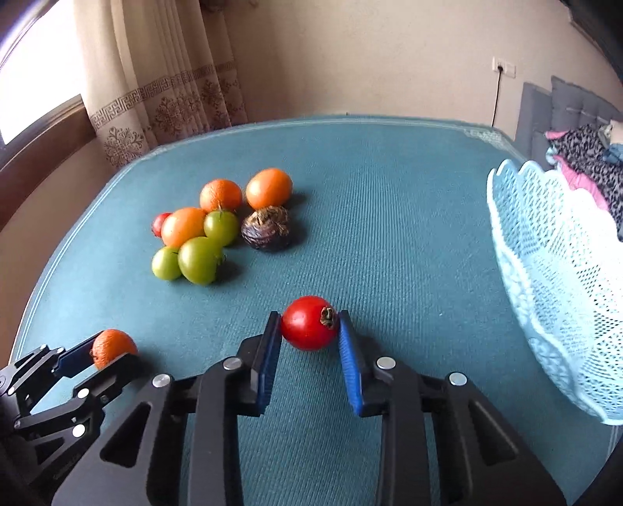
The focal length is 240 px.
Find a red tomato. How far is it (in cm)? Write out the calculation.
Location: (309, 322)
Endpoints: (290, 304), (330, 344)
Size in pixels = √((330 - 290)² + (344 - 304)²) = 57 px
Real size ≈ 2.7 cm
Distance from the camera = focal length × real size / size in pixels = 240 × 2.7 / 57 = 11.4 cm
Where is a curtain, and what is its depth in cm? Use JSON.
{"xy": [163, 78], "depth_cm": 46.6}
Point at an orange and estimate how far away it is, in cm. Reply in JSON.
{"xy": [113, 346], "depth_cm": 10.4}
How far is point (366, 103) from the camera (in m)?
1.095
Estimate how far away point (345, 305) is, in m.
0.144
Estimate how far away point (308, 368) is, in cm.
12.1
